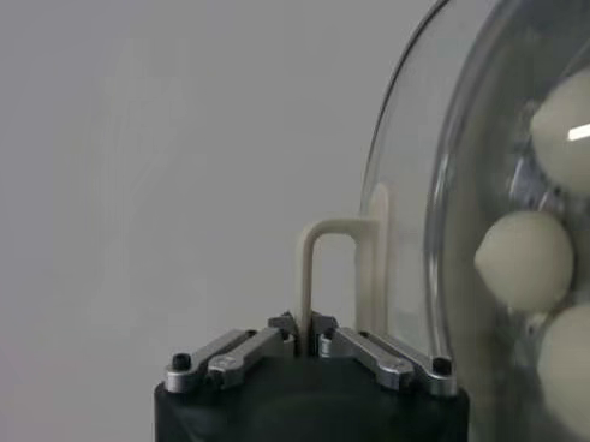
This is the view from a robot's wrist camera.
If I'm looking through this camera, how far away is the spot at pixel <489, 261>? I need it in m. Digits only.

0.294

What's the depth to the spot at pixel <103, 159>? I need it in m. Digits only.

0.548

Next, the distance between the spot at pixel <103, 159> and the spot at pixel <54, 195>. I need it in m. Digits only.

0.086

Distance of the spot at pixel <127, 285> from the lens? I need it in m. Digits only.

0.531

How far are the spot at pixel <145, 309> and the spot at pixel <127, 285> from each other? I need it in m. Digits only.

0.041

Tell me the distance from the viewpoint to the spot at pixel <75, 42>. I need it in m. Digits only.

0.558

Find the distance between the spot at pixel <109, 210> and the spot at pixel <75, 42>. I need it in m. Digits only.

0.250

